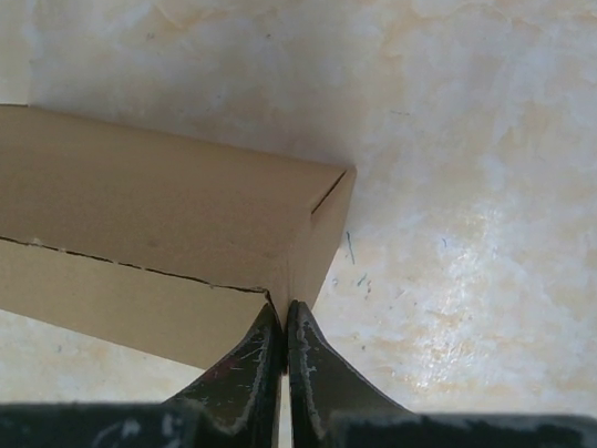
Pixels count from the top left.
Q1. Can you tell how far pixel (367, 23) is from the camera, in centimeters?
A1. Estimated at 32 centimeters.

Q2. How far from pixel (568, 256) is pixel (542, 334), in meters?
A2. It's about 0.06 meters.

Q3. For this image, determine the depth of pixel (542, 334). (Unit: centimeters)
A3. Roughly 34 centimeters from the viewpoint.

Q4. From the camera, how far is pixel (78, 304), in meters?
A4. The depth is 0.17 meters.

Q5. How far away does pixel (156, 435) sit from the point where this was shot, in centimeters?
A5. Its depth is about 3 centimeters.

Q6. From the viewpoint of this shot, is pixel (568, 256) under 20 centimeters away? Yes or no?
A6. no

